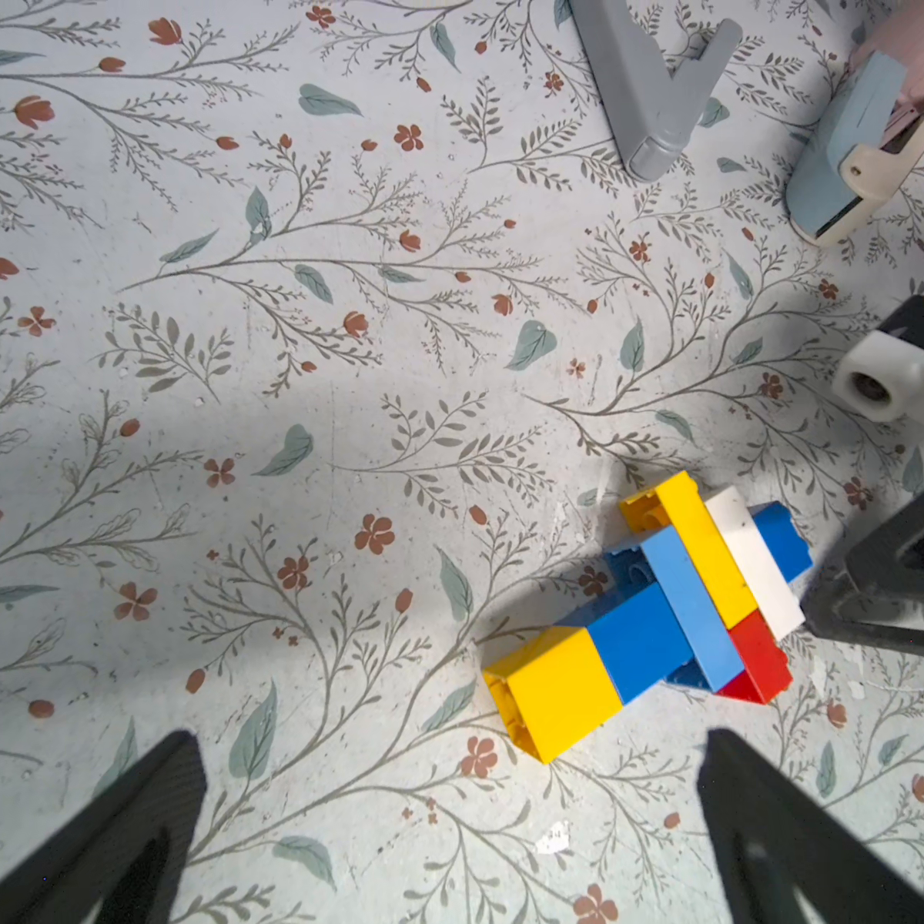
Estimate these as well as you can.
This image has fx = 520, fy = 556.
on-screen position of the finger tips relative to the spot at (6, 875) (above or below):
above
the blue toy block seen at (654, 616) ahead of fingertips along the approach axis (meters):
0.10
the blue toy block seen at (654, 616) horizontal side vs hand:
right
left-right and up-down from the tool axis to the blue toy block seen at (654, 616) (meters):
right 0.08 and down 0.06
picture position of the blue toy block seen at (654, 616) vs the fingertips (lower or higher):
higher
